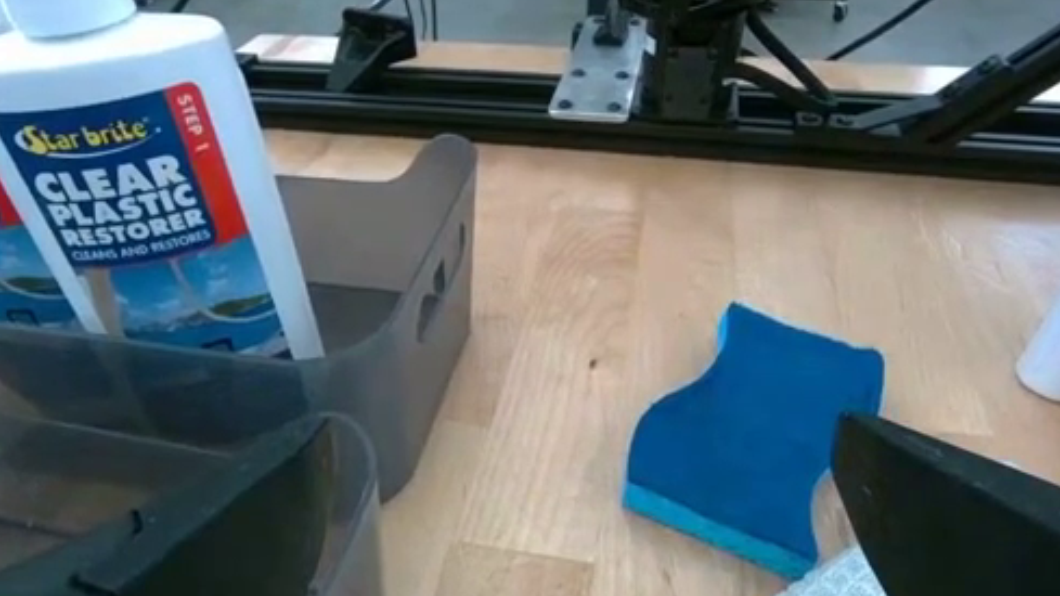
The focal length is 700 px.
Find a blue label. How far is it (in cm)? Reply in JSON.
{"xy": [122, 163], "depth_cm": 18.1}
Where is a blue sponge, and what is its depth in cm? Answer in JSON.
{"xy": [733, 436], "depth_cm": 24.6}
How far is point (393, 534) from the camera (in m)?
0.24
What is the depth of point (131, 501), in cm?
24.4
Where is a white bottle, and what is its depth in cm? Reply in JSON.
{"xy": [102, 92], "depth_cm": 16.9}
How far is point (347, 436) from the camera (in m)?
0.17
